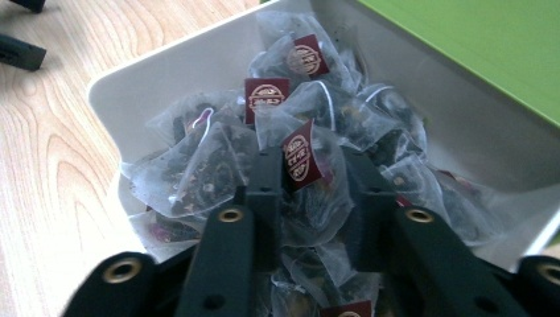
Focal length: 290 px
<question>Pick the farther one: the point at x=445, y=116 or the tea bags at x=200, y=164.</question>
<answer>It's the point at x=445, y=116.</answer>
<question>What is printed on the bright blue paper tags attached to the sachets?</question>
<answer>The tags are dark red rather than blue, and they have a pale emblem printed on them.</answer>
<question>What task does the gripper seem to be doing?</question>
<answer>Picking up a tea bag</answer>
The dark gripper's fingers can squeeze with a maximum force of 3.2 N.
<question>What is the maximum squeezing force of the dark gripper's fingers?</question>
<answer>3.2 N</answer>
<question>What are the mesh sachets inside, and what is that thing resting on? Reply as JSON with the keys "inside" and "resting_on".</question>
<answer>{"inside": "a white container", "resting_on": "a wood-patterned surface"}</answer>
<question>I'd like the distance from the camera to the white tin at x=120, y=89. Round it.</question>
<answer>11 centimeters from the camera.</answer>
